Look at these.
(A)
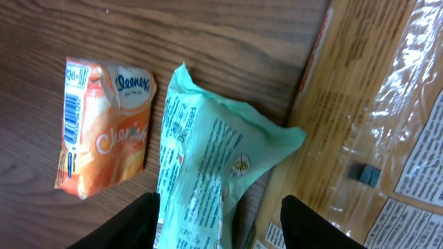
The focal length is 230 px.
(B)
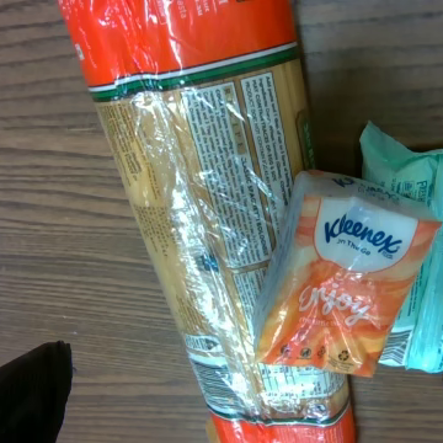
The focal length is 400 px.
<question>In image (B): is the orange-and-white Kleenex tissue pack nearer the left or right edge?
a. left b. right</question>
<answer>b.</answer>
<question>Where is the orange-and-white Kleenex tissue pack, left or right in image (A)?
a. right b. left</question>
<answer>b.</answer>
